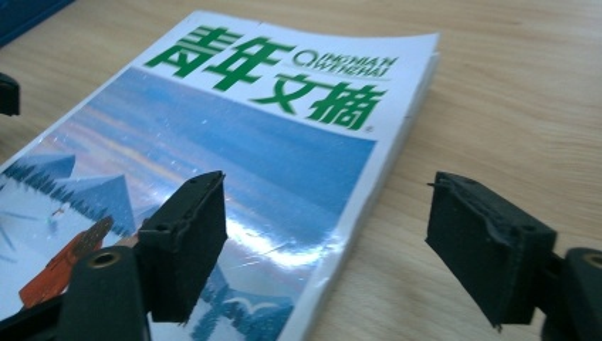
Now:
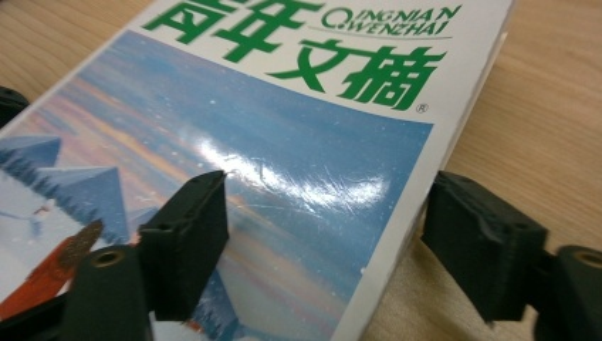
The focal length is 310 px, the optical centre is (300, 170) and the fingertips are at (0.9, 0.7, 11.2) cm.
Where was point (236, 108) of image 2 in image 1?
[224, 126]
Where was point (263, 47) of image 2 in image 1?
[246, 79]
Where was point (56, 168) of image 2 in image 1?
[71, 178]
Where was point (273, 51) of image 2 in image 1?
[254, 82]
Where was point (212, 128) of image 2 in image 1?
[204, 142]
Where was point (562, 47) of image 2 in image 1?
[461, 61]
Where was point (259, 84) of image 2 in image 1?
[242, 108]
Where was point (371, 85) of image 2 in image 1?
[331, 111]
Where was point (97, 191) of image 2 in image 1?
[106, 194]
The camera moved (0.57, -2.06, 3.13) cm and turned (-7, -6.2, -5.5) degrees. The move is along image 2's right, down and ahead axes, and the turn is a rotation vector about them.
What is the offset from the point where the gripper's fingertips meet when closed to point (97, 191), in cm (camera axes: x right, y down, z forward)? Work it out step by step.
Match in image 1: (106, 194)
Lens distortion: small
With the camera's turn undone = (106, 194) rotated by (7, 6.2, 5.5) degrees = (150, 140)
Disparity in x = 150 − 97 = 53 px
Pixels from centre = 150 − 300 = -150 px
Depth = (focal length × move right − pixels from centre × move ahead) ÷ disparity = (310 × 0.57 − (-150) × 3.13) ÷ 53 = (176.7 − (-469.5)) ÷ 53 = 646.2 ÷ 53 = 12.2 cm
Right of the camera = (x − centre x) × depth ÷ focal length = (97 − 300) × 12.2 ÷ 310 = -8.0 cm
Down from the camera = (y − centre y) × depth ÷ focal length = (191 − 170) × 12.2 ÷ 310 = 0.8 cm
Offset = (right, down, depth) − fingertips = (-8.0, 0.8, 12.2) − (0.9, 0.7, 11.2) = (-8.9, 0.1, 1.0) cm
Is that point where the fingertips would close? no
